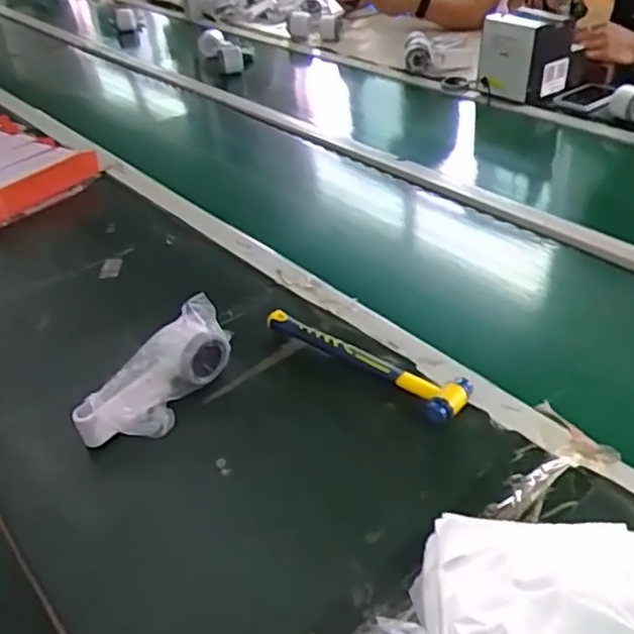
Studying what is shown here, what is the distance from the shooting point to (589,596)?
427mm

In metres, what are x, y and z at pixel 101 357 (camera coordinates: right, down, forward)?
(-0.251, 0.048, 0.773)

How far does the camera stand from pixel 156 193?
1.10 meters

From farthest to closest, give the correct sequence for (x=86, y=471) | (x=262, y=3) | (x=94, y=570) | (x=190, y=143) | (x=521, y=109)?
(x=262, y=3)
(x=190, y=143)
(x=521, y=109)
(x=86, y=471)
(x=94, y=570)

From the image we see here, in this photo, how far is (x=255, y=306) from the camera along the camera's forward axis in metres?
0.81

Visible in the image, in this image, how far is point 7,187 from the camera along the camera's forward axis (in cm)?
104.7

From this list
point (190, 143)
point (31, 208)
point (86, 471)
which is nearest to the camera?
point (86, 471)

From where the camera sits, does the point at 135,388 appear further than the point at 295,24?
No

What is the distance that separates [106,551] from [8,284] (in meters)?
0.50

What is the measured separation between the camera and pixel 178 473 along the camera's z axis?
613 mm

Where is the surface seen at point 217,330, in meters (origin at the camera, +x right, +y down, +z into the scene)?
(-0.106, 0.015, 0.709)

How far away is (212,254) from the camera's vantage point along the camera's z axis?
0.92 metres

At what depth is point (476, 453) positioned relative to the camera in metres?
0.61

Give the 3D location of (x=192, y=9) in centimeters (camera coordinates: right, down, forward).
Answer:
(-39.4, -97.3, 210.2)

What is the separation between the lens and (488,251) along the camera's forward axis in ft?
6.14

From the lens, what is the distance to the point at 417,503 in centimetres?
56.0

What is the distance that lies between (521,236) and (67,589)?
1569mm

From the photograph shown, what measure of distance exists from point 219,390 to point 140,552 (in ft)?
0.67

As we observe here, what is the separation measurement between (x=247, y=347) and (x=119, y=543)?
27.2cm

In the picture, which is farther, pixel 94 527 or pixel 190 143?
pixel 190 143

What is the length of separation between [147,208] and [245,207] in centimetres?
53.2

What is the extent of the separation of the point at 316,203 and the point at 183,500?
0.96m

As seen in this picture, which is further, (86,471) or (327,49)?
(327,49)
